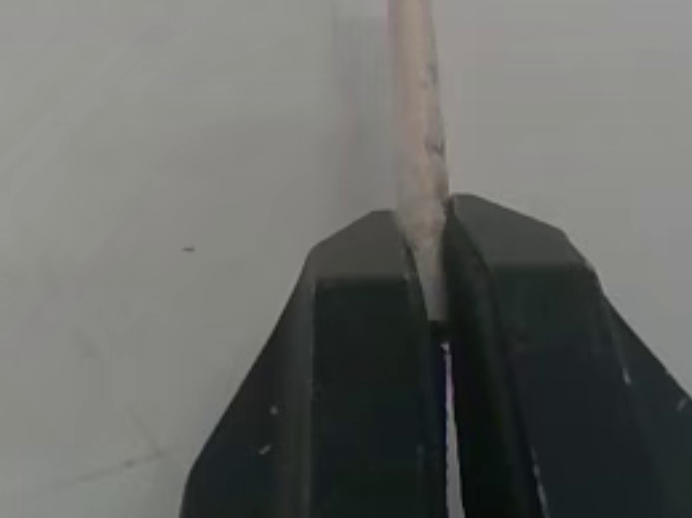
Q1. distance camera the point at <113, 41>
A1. About 13.0 centimetres.

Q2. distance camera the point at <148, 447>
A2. About 10.9 centimetres.

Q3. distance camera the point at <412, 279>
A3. About 7.9 centimetres.

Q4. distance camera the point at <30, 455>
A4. About 10.9 centimetres.

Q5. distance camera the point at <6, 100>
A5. About 12.7 centimetres.

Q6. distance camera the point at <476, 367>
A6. About 7.4 centimetres.

